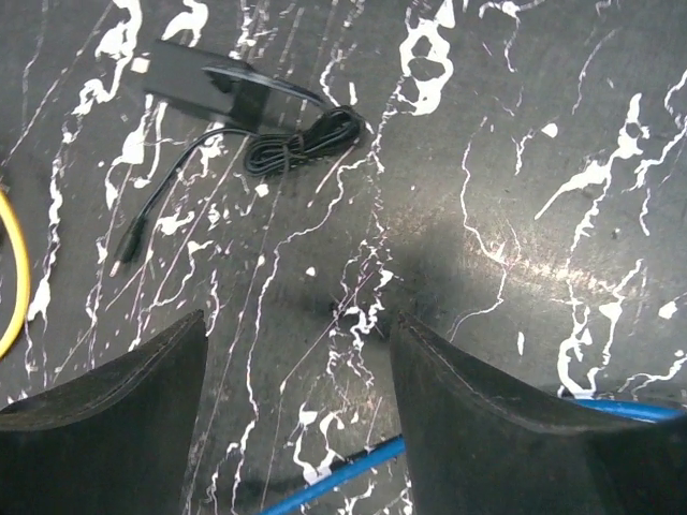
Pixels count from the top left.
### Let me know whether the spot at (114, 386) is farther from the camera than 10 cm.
No.

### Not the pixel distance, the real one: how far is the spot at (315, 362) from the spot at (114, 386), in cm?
The straight-line distance between the spot at (315, 362) and the spot at (114, 386) is 15.6 cm.

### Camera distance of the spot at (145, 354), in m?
From the lens, the spot at (145, 354) is about 0.101 m away.

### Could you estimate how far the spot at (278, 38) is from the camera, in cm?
The spot at (278, 38) sits 23.4 cm from the camera.

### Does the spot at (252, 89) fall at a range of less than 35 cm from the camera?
Yes.

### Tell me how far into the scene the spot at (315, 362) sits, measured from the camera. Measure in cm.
The spot at (315, 362) is at a depth of 23.3 cm.

